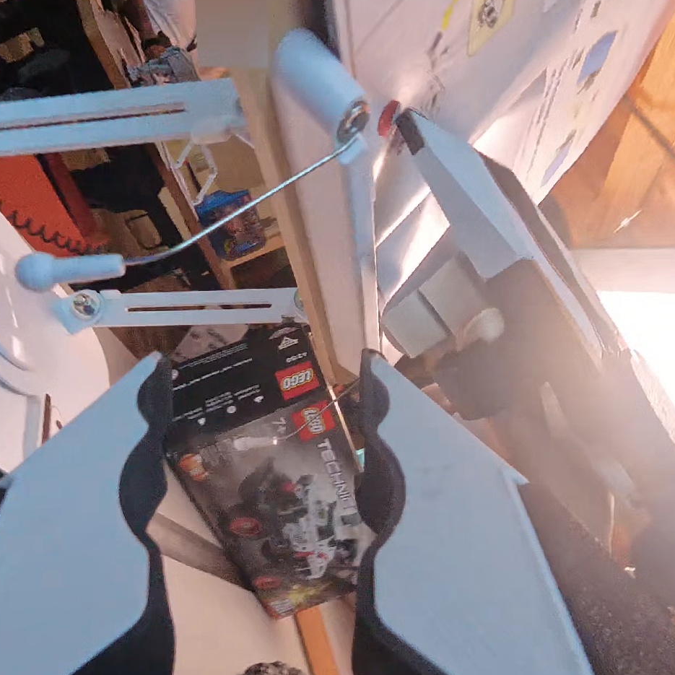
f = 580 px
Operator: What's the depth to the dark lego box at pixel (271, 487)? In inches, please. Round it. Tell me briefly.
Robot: About 19 inches from the camera.
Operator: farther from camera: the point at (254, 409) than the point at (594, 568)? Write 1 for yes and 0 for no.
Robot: 1
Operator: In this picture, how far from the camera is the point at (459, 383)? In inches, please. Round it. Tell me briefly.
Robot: About 8 inches.
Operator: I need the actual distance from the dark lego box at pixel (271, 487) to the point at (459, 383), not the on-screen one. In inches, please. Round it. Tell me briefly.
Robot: Approximately 12 inches.
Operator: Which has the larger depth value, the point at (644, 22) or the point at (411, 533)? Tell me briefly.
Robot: The point at (644, 22), I'd say.
